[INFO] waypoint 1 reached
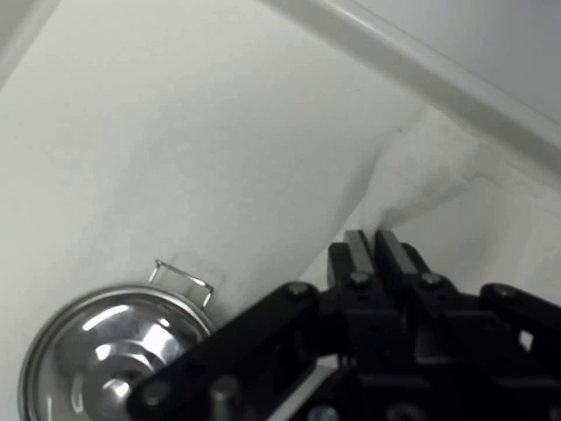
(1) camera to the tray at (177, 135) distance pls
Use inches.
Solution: 10.5 inches
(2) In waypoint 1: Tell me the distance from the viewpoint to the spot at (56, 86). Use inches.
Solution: 10.5 inches
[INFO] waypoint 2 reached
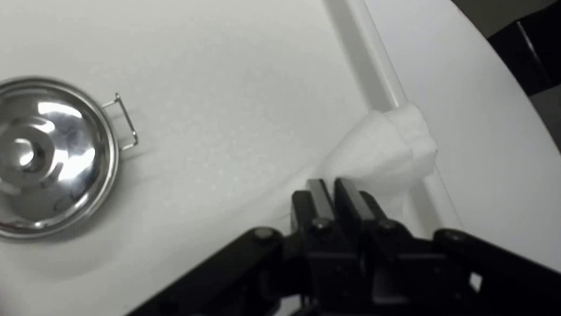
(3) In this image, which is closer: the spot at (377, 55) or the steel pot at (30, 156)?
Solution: the steel pot at (30, 156)
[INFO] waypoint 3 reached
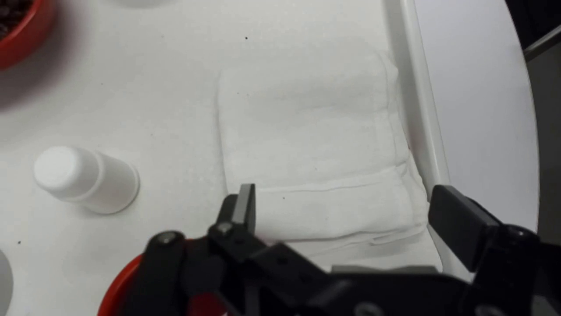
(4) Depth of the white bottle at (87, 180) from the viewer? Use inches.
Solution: 7.8 inches
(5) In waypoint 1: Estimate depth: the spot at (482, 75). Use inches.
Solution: 11.2 inches
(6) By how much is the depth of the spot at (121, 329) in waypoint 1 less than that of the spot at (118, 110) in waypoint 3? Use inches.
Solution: 1.5 inches
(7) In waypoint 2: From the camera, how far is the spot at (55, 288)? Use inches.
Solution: 10.0 inches
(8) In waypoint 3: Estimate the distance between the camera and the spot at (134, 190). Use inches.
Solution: 10.0 inches
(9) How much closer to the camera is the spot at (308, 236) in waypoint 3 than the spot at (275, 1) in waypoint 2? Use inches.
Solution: 2.6 inches
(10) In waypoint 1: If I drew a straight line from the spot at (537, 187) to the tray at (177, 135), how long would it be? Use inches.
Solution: 8.9 inches
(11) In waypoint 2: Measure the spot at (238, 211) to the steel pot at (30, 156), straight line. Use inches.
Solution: 5.5 inches
